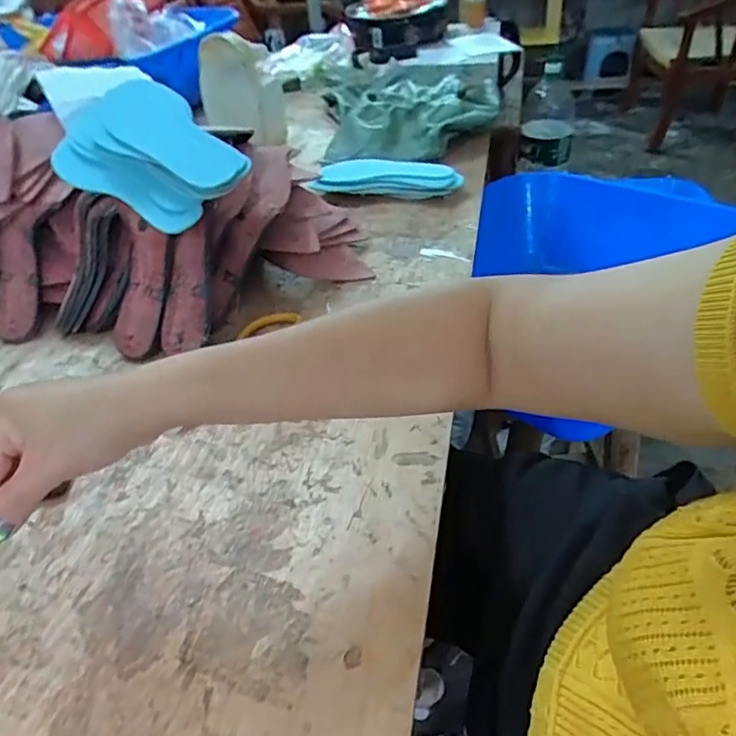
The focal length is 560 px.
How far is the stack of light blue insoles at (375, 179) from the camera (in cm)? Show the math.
Opposite edges: (318, 175), (463, 185)
Real size ≈ 23.1 cm
Apparent size = √((463 - 318)² + (185 - 175)²) = 145 px
Depth = focal length · real size / apparent size = 560 · 23.1 / 145 = 89.2 cm
